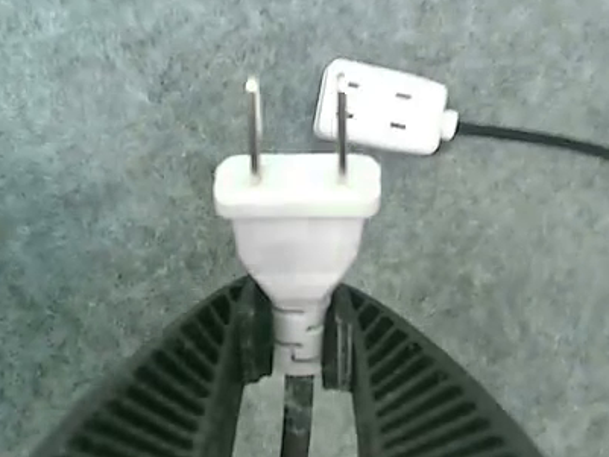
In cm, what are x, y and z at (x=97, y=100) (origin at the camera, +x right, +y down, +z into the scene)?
(-8.1, -5.0, 27.4)

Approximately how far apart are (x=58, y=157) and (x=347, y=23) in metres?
0.13

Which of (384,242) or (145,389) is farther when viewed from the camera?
(384,242)

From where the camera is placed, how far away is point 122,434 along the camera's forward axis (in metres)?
0.09

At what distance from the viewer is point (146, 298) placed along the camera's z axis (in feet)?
0.92

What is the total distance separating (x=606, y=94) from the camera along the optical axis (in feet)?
0.95

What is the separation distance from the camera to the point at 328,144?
0.28 m

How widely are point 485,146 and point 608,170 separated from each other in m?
0.06

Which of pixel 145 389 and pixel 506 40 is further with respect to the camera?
pixel 506 40

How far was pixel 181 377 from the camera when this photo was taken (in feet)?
0.34

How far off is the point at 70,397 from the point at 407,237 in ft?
0.49

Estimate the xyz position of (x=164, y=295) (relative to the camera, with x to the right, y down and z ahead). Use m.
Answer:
(-0.056, 0.027, 0.281)

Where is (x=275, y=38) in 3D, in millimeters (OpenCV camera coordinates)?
(-12, -77, 277)

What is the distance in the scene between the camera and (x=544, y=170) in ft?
0.95

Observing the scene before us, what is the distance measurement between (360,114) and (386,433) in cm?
18.6

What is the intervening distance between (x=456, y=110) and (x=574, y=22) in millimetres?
65

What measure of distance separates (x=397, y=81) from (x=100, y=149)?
120mm

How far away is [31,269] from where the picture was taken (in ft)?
0.90

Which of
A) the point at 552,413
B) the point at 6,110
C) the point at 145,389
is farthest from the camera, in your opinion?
the point at 552,413

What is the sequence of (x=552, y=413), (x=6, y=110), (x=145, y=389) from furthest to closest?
(x=552, y=413), (x=6, y=110), (x=145, y=389)

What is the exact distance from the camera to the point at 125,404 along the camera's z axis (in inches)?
3.80

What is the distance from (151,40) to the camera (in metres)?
0.27

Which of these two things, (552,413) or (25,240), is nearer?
(25,240)
